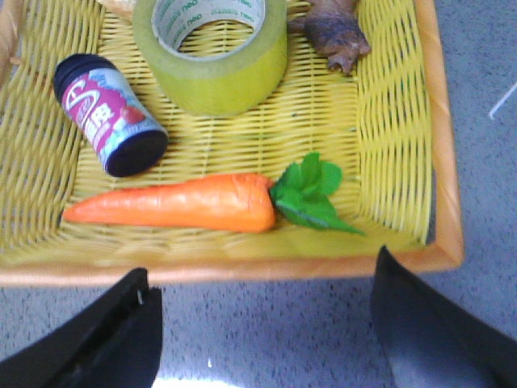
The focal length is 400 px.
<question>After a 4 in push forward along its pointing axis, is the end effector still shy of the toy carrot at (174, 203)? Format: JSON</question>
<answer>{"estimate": true}</answer>
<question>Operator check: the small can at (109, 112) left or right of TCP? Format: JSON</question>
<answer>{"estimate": "left"}</answer>
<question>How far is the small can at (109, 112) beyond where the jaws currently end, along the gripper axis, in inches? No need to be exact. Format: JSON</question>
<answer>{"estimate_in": 6}</answer>
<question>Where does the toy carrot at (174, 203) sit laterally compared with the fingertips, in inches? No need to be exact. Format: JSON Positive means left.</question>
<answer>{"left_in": 2}</answer>
